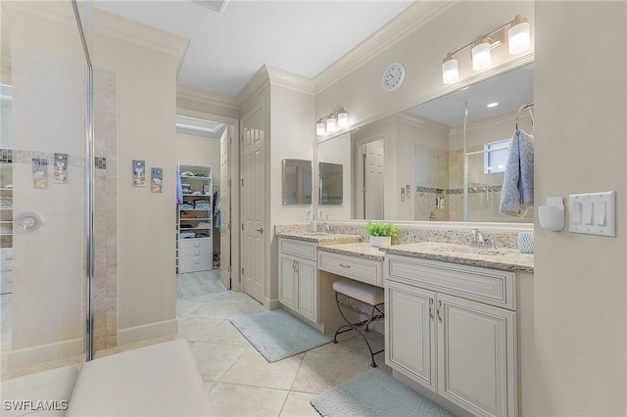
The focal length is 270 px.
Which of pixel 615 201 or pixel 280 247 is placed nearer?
pixel 615 201

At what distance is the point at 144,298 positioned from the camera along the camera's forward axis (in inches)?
93.4

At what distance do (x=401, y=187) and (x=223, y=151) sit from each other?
10.1 ft

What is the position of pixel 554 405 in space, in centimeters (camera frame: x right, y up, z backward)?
(79, -65, -88)

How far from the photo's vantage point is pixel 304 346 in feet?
7.25

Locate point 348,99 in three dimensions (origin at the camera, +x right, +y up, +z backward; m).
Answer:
(0.37, 1.16, -2.84)

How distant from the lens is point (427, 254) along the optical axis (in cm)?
144

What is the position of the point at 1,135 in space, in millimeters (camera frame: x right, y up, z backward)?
(-1031, 241, -884)

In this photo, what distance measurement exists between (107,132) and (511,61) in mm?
2961

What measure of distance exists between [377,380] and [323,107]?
2749mm

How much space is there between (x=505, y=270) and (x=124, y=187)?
8.99 ft

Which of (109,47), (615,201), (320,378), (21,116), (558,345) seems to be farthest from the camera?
(109,47)

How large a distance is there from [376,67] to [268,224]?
76.5 inches

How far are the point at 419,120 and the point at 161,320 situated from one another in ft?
9.30

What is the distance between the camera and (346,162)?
9.43 ft

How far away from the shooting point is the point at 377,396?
1.60m

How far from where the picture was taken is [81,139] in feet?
5.41

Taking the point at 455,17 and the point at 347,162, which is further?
the point at 347,162

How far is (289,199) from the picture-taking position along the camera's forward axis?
312cm

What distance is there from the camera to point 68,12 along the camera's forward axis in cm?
137

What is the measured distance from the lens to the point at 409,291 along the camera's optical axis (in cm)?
156

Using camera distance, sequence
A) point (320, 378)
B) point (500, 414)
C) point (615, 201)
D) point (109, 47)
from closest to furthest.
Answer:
point (615, 201) < point (500, 414) < point (320, 378) < point (109, 47)

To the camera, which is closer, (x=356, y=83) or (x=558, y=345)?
(x=558, y=345)
